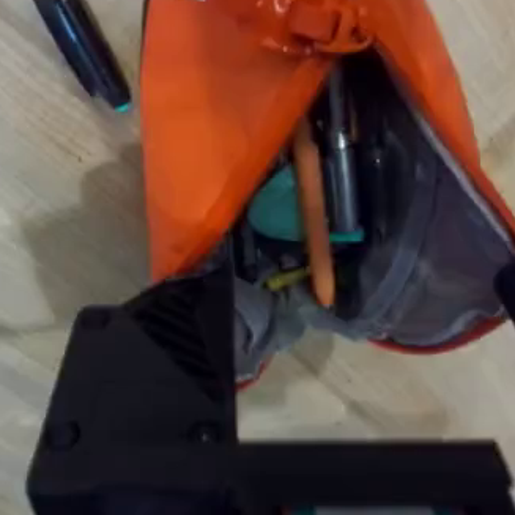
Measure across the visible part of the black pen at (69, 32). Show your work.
True span ≈ 1.6 cm
Opposite edges: (54, 40), (93, 20)
Span in pixels = √((93 − 54)² + (40 − 20)²) = 44 px
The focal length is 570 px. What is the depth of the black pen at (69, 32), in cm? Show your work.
Distance = focal length × true span ÷ span in pixels = 570 × 1.6 ÷ 44 = 20.7 cm
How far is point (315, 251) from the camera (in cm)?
24.8
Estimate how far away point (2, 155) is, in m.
0.236
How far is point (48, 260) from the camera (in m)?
0.265
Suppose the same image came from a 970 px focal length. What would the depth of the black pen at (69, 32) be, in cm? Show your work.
Distance = focal length × true span ÷ span in pixels = 970 × 1.6 ÷ 44 = 35.3 cm
